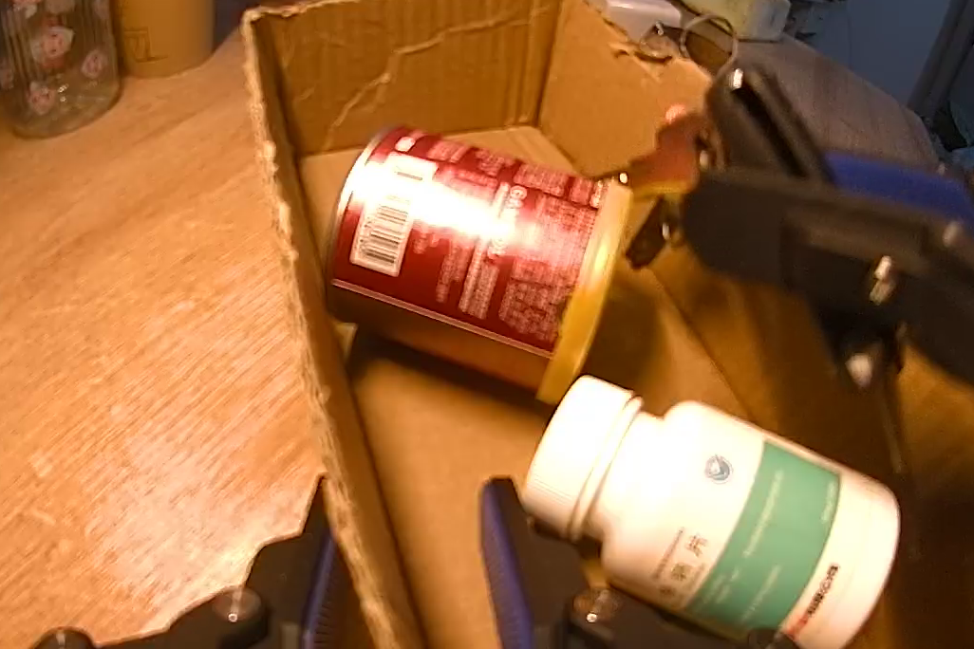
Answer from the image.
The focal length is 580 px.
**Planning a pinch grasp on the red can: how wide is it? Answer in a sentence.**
Measured across, the red can comes to 2.4 inches.

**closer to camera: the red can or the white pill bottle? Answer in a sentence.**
Between the red can and the white pill bottle, the one that comes first in depth is the white pill bottle.

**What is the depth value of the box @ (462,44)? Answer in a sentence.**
The scene depth at the box @ (462,44) is 7.7 inches.

